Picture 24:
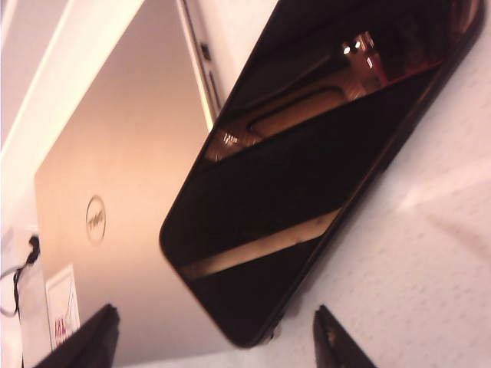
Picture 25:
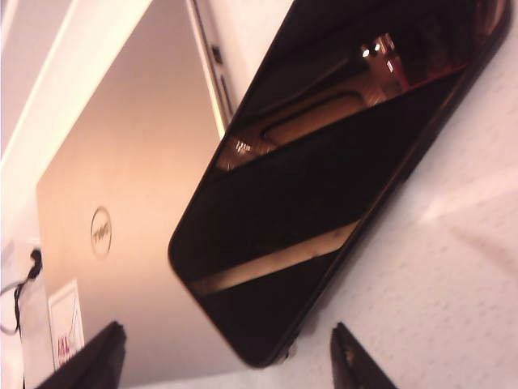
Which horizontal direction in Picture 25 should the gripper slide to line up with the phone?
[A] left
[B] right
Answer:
[B]
